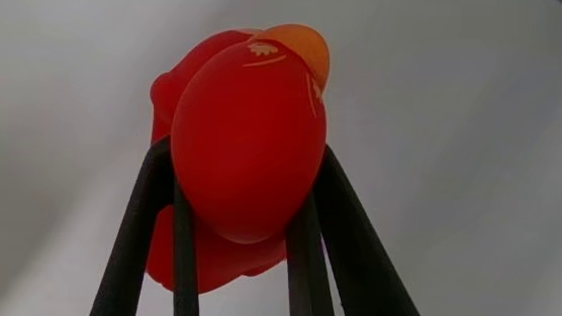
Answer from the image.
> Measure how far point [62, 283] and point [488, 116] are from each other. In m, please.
That's roughly 0.155 metres.
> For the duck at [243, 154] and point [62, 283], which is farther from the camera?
Point [62, 283] lies farther out.
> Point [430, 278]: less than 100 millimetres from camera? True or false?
False.
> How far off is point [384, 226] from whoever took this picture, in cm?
About 22.2 centimetres.
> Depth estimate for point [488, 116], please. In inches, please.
Around 9.5 inches.
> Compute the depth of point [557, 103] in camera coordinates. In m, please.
Depth: 0.250 metres.
